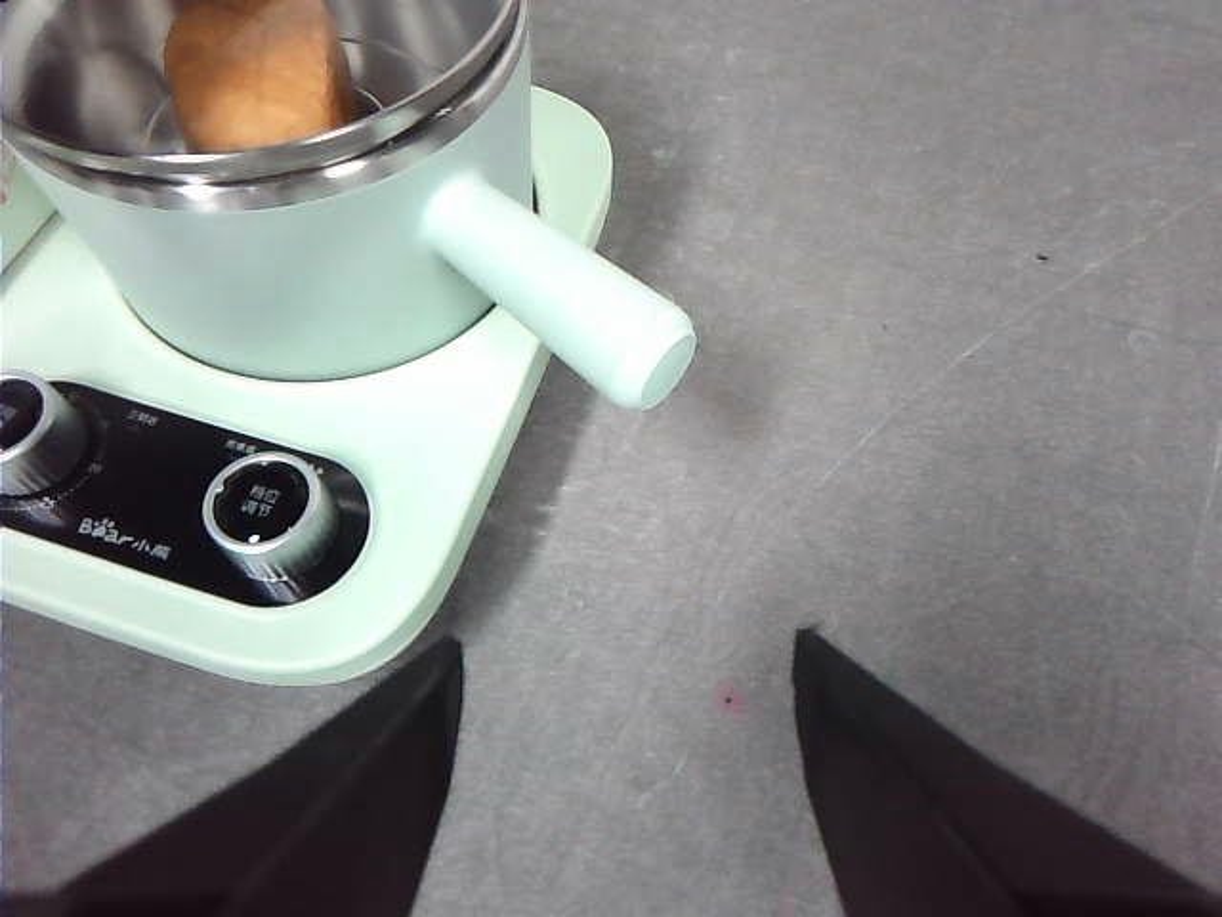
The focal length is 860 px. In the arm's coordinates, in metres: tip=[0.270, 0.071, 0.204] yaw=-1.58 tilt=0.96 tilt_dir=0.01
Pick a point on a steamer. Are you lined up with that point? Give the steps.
Steamer: at (289, 251)
Going straight down, the gripper lands at: (633, 870)
Error right in the picture: about -0.095 m
Error up in the picture: about 0.135 m
Picture right, in the arm's axes = (cos(yaw), sin(yaw)) = (cos(-1.58), sin(-1.58)) = (-0.009, -1.000)
Picture up, in the arm's axes = (-sin(yaw), cos(yaw)) = (1.000, -0.009)
Move = error right * picture right + error up * picture up = -0.095 * (-0.009, -1.000) + 0.135 * (1.000, -0.009) = (0.136, 0.094) m
New position = tip + move = (0.270, 0.071) + (0.136, 0.094) = (0.406, 0.165) m
Length of the move = sqrt(0.136^2 + 0.094^2) = 0.165 m
Lined up (within 0.02 m)? 0.165 >= 0.02, so no
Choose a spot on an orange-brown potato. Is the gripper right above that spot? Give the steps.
Orange-brown potato: at (258, 65)
Going straight down, the gripper lands at: (633, 870)
Error right in the picture: about -0.106 m
Error up in the picture: about 0.180 m
Picture right, in the arm's axes = (cos(yaw), sin(yaw)) = (cos(-1.58), sin(-1.58)) = (-0.009, -1.000)
Picture up, in the arm's axes = (-sin(yaw), cos(yaw)) = (1.000, -0.009)
Move = error right * picture right + error up * picture up = -0.106 * (-0.009, -1.000) + 0.180 * (1.000, -0.009) = (0.181, 0.104) m
New position = tip + move = (0.270, 0.071) + (0.181, 0.104) = (0.451, 0.175) m
Length of the move = sqrt(0.181^2 + 0.104^2) = 0.209 m
Lined up (within 0.02 m)? 0.209 >= 0.02, so no
